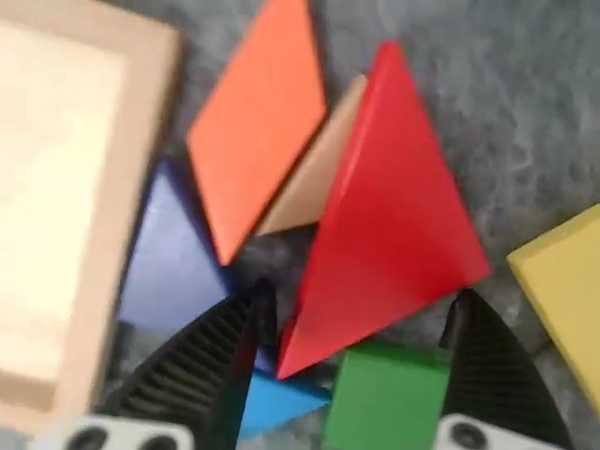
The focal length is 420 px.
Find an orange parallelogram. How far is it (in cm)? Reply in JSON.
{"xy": [261, 127], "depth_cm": 10.5}
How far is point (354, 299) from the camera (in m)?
0.115
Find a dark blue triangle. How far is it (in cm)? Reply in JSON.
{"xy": [168, 268], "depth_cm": 11.6}
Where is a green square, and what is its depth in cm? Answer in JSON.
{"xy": [385, 398], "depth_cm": 12.5}
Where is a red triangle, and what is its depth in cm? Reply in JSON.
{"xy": [385, 205], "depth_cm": 10.2}
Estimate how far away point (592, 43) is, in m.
0.107
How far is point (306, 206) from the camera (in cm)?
11.1
